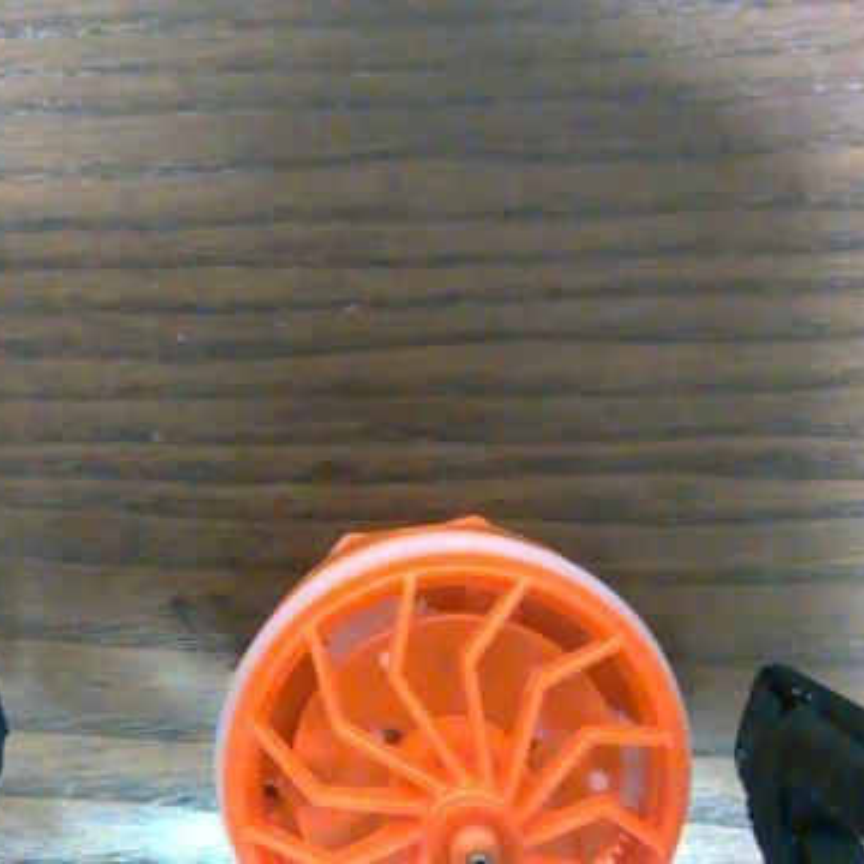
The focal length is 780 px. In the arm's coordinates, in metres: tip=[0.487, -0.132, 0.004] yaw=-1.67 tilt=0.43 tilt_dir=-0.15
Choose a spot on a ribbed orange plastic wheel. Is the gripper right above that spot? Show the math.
Ribbed orange plastic wheel: pixel (454, 723)
Going straight down, the gripper lands at: (349, 709)
Gap right in the picture ≈ 0.012 m
Gap up in the picture ≈ 0.003 m
Picture right, in the arm's axes = (cos(yaw), sin(yaw)) = (cos(-1.67), sin(-1.67)) = (-0.099, -0.995)
Picture up, in the arm's axes = (-sin(yaw), cos(yaw)) = (0.995, -0.099)
Move = gap right × picture right + gap up × picture up = 0.012 × (-0.099, -0.995) + 0.003 × (0.995, -0.099) = (0.002, -0.012) m
Goal = tip + move = (0.487, -0.132) + (0.002, -0.012) = (0.489, -0.144) m
Length of the move = √(0.002² + (-0.012)²) = 0.012 m
Lined up (within 0.02 m)? 0.012 < 0.02, so yes
